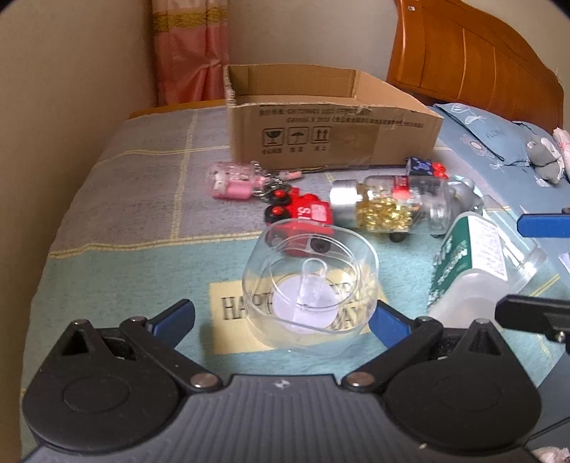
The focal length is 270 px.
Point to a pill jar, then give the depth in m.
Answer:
(388, 210), 0.192 m

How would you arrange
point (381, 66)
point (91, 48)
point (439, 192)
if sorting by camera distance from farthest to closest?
point (381, 66) > point (91, 48) > point (439, 192)

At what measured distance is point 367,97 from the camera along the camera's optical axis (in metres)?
0.42

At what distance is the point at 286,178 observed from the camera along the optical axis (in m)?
0.26

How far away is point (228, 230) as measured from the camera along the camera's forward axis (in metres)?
0.21

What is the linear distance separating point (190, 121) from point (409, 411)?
16.53 inches

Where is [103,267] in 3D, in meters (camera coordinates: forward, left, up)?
(0.179, 0.143, -0.023)

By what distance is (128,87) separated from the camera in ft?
1.59

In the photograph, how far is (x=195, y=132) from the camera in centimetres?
33.6

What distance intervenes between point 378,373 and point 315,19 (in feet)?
3.94

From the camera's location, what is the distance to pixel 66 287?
16.1 cm

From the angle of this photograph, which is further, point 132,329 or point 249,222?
point 249,222

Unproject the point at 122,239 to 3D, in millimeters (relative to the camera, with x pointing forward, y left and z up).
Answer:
(199, 137, 0)

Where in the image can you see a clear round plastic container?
[310, 285]

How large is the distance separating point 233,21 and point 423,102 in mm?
866

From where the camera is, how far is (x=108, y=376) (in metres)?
0.05

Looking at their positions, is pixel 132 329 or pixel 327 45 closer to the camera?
pixel 132 329

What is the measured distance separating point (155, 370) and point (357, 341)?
0.12 meters

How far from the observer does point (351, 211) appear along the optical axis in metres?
0.20
